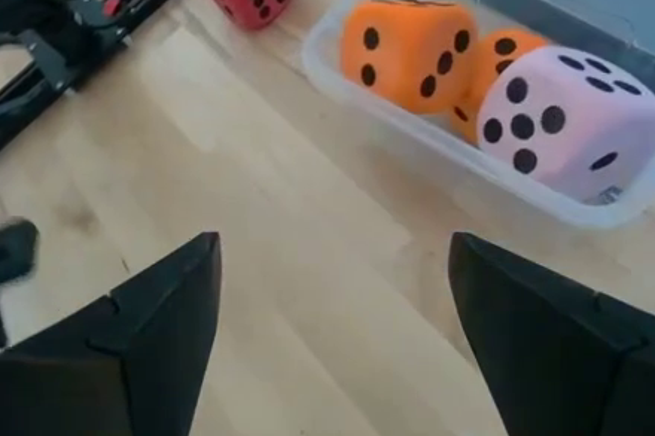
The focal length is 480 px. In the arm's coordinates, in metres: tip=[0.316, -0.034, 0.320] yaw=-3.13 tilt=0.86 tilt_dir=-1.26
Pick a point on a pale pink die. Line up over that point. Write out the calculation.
Pale pink die: pixel (566, 119)
Spot straight below the gripper: (441, 361)
Error right in the image ≈ 0.098 m
Error up in the image ≈ 0.122 m
Image right, in the arm's axes = (cos(yaw), sin(yaw)) = (cos(-3.13), sin(-3.13)) = (-1.000, -0.012)
Image up, in the arm's axes = (-sin(yaw), cos(yaw)) = (0.012, -1.000)
Move = error right * image right + error up * image up = 0.098 * (-1.000, -0.012) + 0.122 * (0.012, -1.000) = (-0.097, -0.123) m
Goal = tip + move = (0.316, -0.034) + (-0.097, -0.123) = (0.219, -0.157) m
Length of the move = sqrt((-0.097)^2 + (-0.123)^2) = 0.157 m
Already lined up (within 0.02 m)? 0.157 >= 0.02, so no
